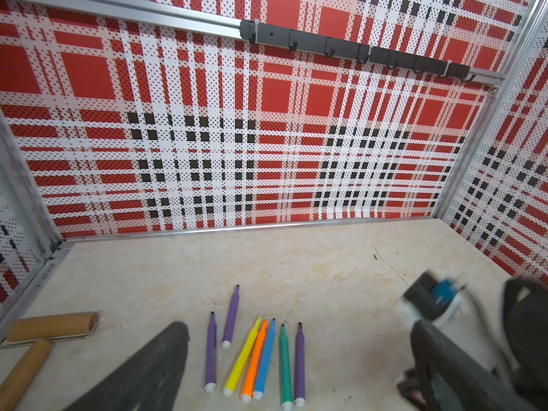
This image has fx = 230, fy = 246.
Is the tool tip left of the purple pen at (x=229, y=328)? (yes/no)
No

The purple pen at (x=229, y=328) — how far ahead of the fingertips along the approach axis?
21.1 centimeters more.

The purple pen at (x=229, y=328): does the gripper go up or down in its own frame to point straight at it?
The gripper should go down.

